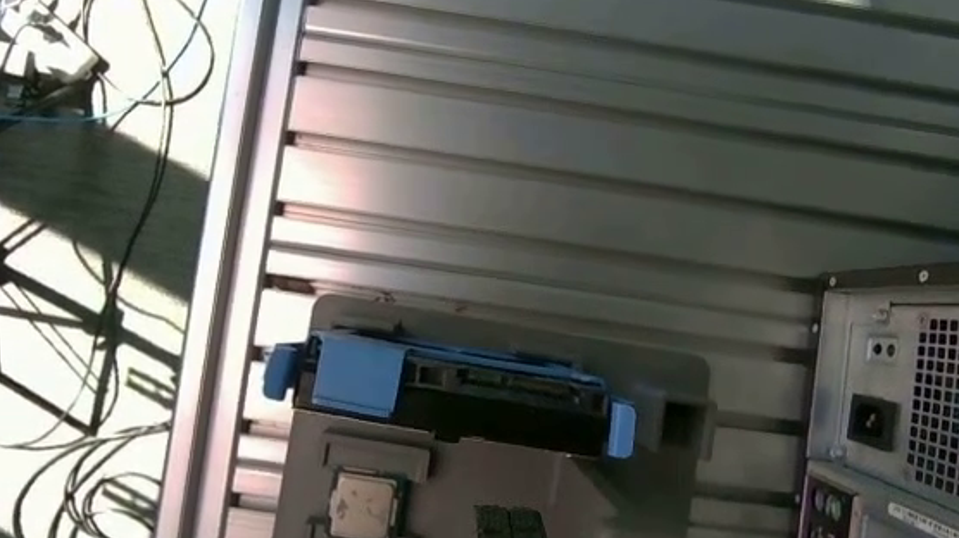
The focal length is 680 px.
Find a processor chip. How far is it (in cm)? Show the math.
Position in the image: (363, 500)
Endpoints: (329, 502), (396, 512)
Span in the image = sqrt((396 - 329)**2 + (512 - 502)**2) = 68 px
Real span ~ 3.4 cm
Distance = focal length * real span / span in the image = 680 * 3.4 / 68 = 34.0 cm
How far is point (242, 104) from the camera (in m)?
0.37
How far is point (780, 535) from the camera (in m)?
0.37
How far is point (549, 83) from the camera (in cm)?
38.2
